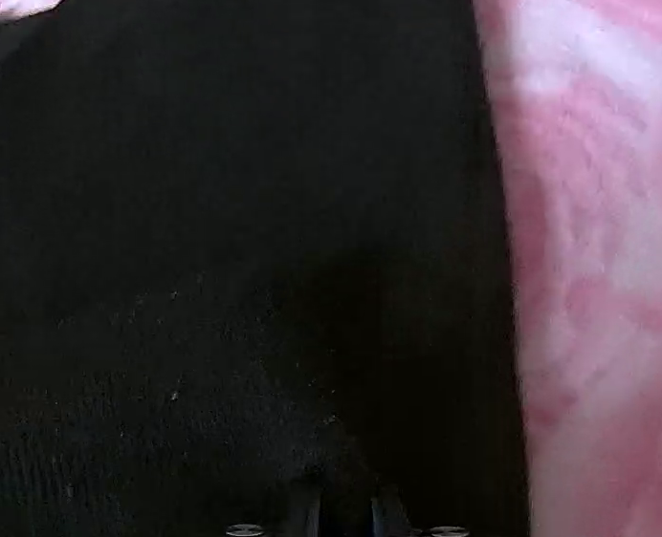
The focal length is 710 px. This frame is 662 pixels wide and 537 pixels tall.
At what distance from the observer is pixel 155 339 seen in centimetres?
16.2

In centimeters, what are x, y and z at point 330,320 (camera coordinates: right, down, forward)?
(0.0, 1.4, 19.3)

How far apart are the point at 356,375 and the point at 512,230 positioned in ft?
0.247

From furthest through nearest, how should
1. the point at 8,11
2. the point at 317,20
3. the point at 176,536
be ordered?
the point at 8,11, the point at 317,20, the point at 176,536

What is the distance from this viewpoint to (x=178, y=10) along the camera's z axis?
0.310 metres

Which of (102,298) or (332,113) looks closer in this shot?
(102,298)

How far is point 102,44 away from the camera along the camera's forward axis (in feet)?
0.993

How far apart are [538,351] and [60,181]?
17.4 centimetres

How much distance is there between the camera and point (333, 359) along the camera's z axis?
16.6cm

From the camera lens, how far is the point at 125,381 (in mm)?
155

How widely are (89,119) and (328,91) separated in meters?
0.095

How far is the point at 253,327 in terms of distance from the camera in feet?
0.529

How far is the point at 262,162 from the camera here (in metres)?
0.236

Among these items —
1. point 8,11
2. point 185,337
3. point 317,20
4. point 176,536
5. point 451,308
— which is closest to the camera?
point 176,536

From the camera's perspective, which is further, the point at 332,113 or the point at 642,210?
the point at 332,113

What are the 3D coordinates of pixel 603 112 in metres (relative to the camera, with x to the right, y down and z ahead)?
(0.099, -0.059, 0.244)

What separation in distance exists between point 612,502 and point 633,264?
0.077 m

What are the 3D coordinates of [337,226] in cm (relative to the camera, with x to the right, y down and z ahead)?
(0.2, -1.3, 21.5)

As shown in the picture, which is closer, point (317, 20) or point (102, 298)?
point (102, 298)

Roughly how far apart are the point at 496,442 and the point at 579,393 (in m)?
0.028

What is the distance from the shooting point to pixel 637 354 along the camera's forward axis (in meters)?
0.186

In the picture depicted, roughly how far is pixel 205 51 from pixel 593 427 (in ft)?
0.684

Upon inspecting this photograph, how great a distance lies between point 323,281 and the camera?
0.202m
